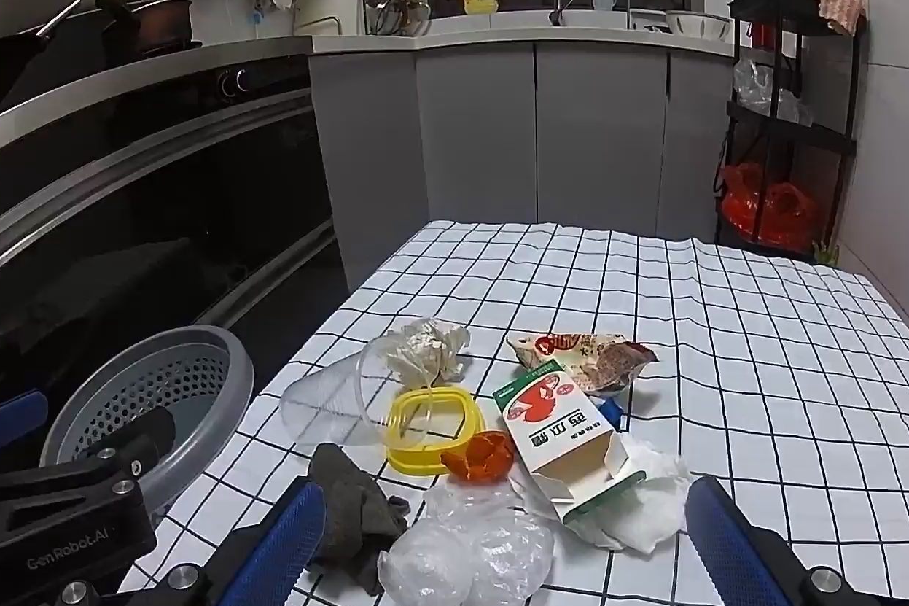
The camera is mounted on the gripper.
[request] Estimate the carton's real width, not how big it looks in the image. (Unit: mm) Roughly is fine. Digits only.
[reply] 50
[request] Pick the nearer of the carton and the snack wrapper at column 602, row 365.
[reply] carton
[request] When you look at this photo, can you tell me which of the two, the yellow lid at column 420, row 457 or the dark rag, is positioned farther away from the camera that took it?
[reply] yellow lid
